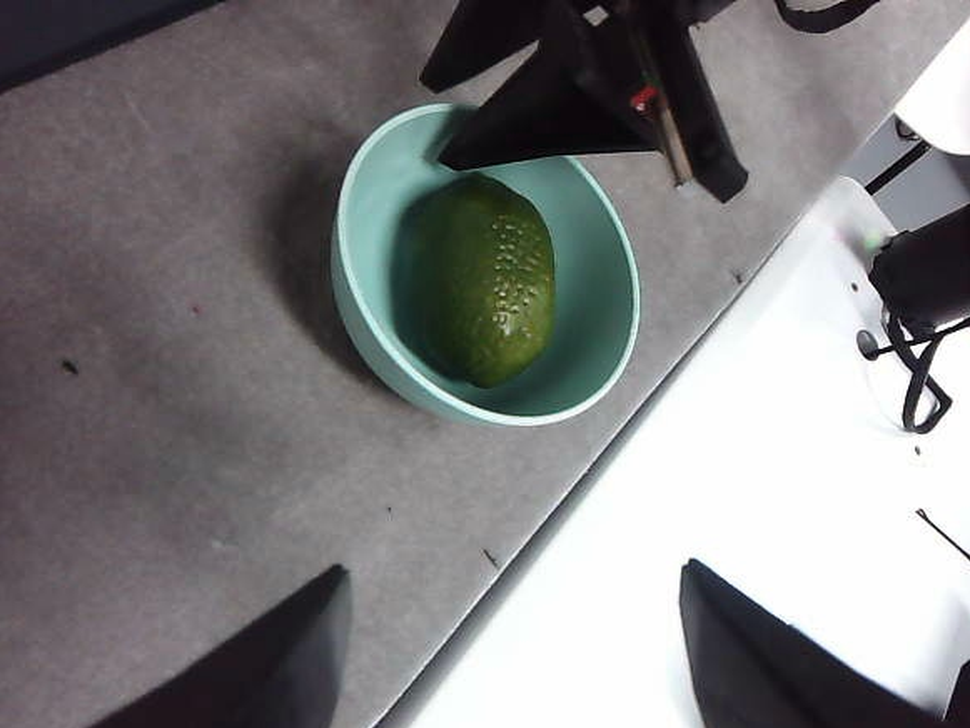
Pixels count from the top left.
Give the two-axis move, ignoring depth, that centers the gripper on the dark-green avocado. Reply in plain English.
Jog 1.4 cm left and 1.8 cm up.

